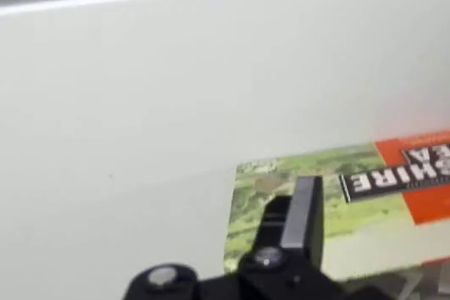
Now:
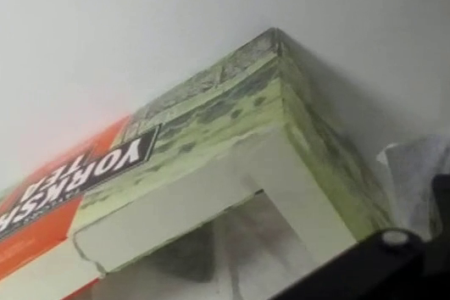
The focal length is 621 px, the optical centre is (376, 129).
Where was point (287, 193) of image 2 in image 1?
out of view
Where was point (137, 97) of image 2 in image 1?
out of view
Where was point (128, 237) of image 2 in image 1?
out of view
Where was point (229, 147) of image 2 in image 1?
out of view
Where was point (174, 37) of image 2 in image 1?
out of view
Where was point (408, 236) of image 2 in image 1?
on the gripper
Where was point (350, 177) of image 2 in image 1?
out of view
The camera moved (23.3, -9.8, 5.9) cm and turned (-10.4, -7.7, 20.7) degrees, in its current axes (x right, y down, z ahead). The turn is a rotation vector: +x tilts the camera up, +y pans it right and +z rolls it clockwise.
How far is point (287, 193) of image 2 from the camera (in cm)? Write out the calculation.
Same point in image 1: out of view, so can't triangulate
Estimated depth ≈ 22.4 cm
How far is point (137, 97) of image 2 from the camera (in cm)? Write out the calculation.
Same point in image 1: out of view, so can't triangulate
Estimated depth ≈ 33.4 cm
